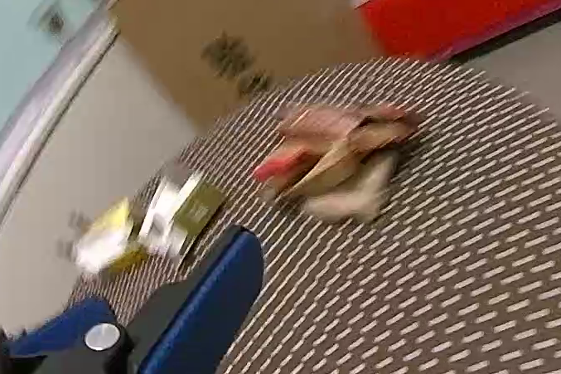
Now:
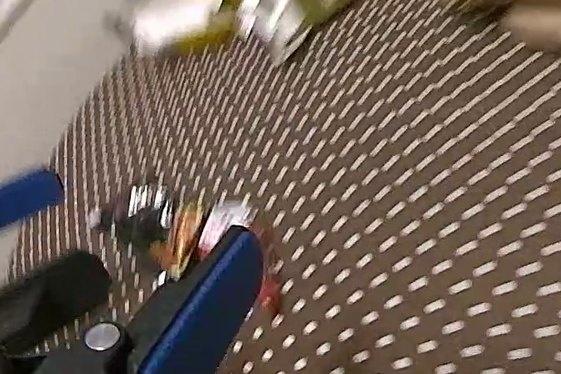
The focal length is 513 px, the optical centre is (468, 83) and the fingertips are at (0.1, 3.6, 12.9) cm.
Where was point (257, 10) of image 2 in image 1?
[151, 236]
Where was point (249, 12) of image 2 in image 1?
[146, 238]
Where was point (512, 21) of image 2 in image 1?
[306, 207]
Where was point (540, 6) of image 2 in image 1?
[316, 193]
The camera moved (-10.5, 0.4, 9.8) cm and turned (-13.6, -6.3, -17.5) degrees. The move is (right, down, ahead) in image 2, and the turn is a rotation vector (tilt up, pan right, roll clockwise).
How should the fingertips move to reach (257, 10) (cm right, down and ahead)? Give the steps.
Same point in image 1: (151, 236)
Lens distortion: too large to triangulate
Depth by eye: about 28.4 cm
Right of the camera: about -12.5 cm
Down from the camera: about -4.3 cm
From the fingertips = (right, down, depth) - fingertips = (-12.5, -4.3, 28.4) - (0.1, 3.6, 12.9) = (-12.6, -7.9, 15.5) cm
Is that point where the fingertips would close? no
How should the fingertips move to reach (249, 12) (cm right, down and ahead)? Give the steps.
Same point in image 1: (146, 238)
Lens distortion: too large to triangulate
Depth by eye: about 28.3 cm
Right of the camera: about -13.1 cm
Down from the camera: about -4.2 cm
From the fingertips = (right, down, depth) - fingertips = (-13.1, -4.2, 28.3) - (0.1, 3.6, 12.9) = (-13.2, -7.8, 15.4) cm
Is that point where the fingertips would close? no
